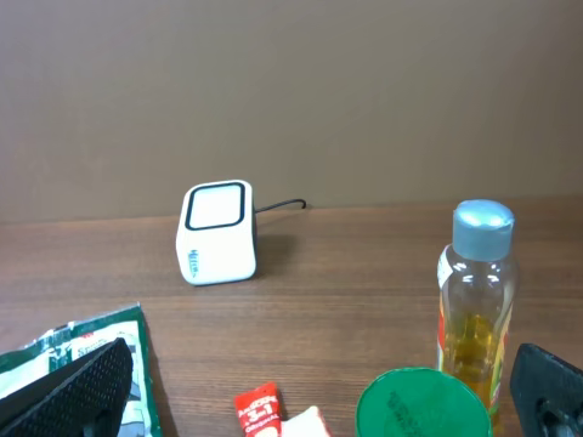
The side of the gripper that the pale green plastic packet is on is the left.
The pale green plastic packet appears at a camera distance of 0.387 m.
